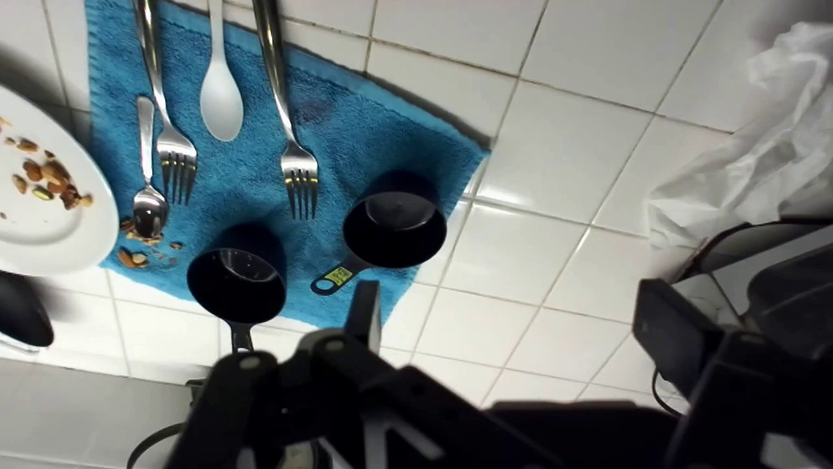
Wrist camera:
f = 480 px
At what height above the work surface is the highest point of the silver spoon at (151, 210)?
21 mm.
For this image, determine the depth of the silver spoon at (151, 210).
411 mm.
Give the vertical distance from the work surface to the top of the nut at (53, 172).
28 mm.
